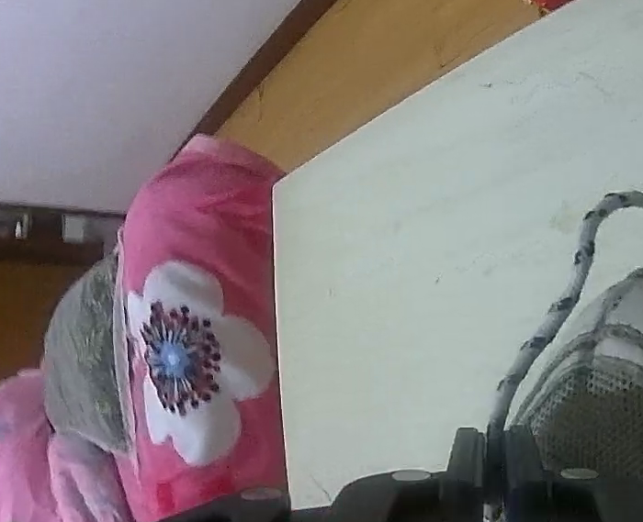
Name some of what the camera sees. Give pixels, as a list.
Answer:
- lace (571, 285)

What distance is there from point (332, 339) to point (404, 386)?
0.064 metres

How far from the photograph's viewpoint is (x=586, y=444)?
5.38 inches

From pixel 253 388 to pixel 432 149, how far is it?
1.934 feet

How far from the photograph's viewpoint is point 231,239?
850mm

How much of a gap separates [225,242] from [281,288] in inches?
17.61

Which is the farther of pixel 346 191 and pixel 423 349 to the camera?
pixel 346 191

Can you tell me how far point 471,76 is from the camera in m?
0.279

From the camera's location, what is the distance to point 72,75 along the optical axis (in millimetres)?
1788

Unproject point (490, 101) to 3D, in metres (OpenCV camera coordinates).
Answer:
(0.067, -0.065, 0.268)

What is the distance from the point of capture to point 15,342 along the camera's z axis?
2932mm

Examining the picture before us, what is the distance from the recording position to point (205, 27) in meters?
1.667

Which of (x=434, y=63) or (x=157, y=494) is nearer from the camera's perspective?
(x=157, y=494)

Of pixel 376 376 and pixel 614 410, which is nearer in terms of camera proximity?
pixel 614 410

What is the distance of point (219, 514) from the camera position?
0.084 m

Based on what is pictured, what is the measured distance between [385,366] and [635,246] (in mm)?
146

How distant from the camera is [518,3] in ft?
3.403

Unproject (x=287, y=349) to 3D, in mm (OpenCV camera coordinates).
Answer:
(-21, 51, 402)
